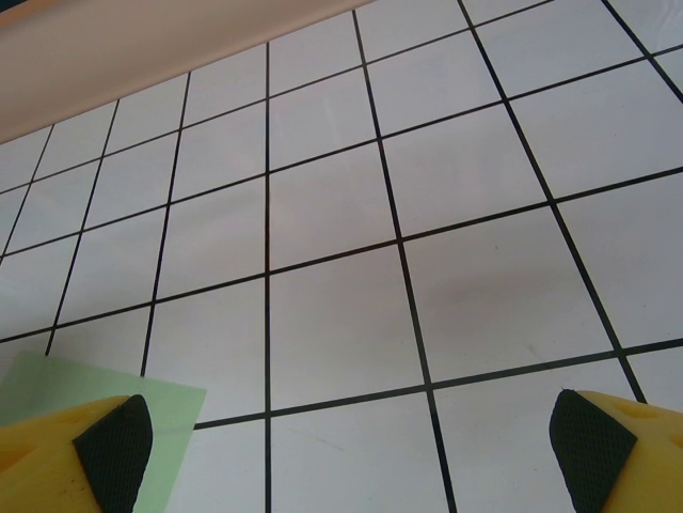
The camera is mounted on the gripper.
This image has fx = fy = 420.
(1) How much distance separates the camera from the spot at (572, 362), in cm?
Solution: 22.0 cm
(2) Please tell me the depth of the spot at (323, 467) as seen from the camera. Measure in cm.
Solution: 23.4 cm
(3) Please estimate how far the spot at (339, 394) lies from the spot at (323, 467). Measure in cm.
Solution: 4.0 cm
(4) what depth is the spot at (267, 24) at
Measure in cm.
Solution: 47.6 cm
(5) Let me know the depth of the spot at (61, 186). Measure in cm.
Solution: 45.6 cm
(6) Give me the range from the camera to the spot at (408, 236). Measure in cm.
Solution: 28.9 cm
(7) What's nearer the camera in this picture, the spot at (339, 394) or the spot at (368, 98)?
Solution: the spot at (339, 394)
